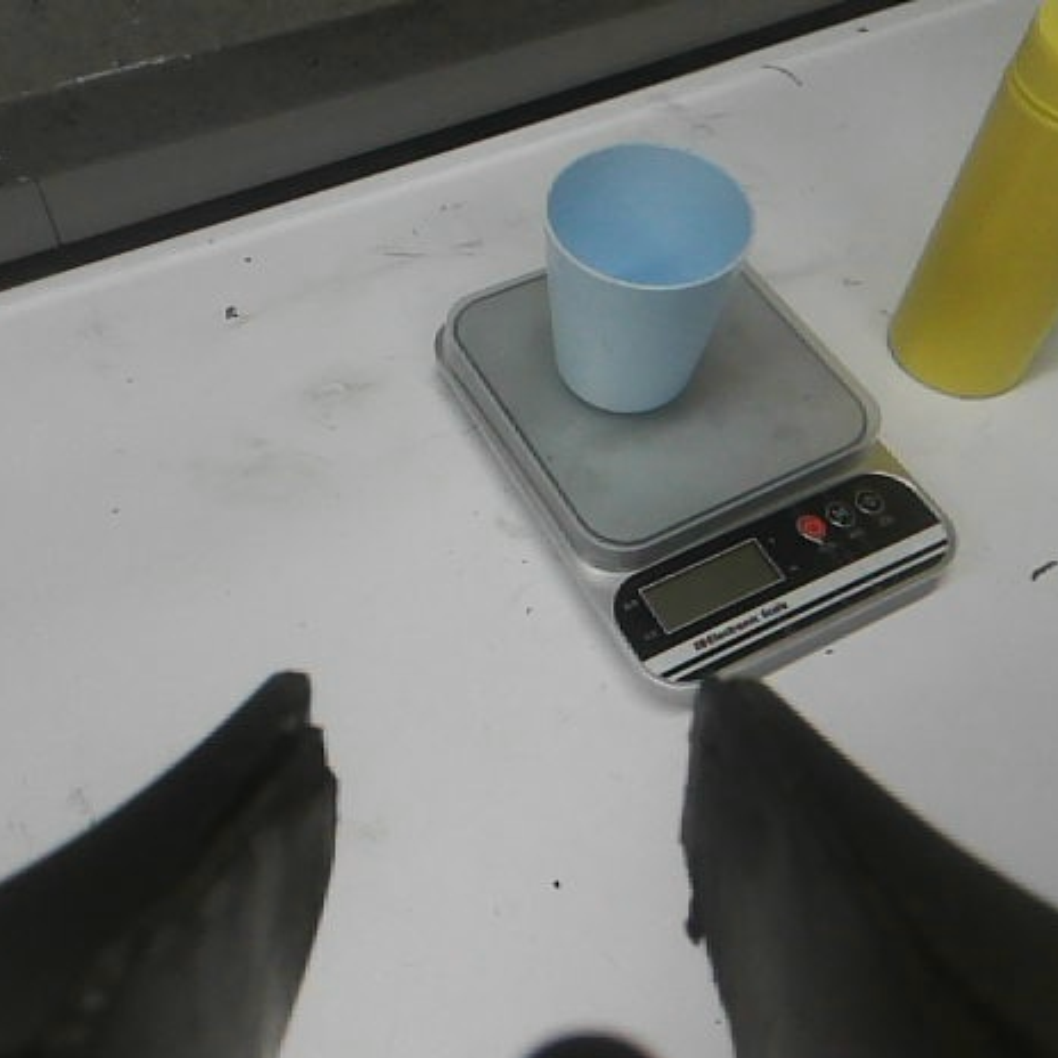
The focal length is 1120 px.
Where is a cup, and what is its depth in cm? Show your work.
Location: (650, 226)
Opposite edges: (649, 144), (649, 409)
Apparent span = 409 − 144 = 265 px
Actual span ≈ 9.9 cm
Distance = focal length × actual span ÷ apparent span = 1120 × 9.9 ÷ 265 = 41.8 cm
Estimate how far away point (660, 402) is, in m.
0.443
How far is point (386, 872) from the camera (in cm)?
37.7
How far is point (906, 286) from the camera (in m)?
0.515
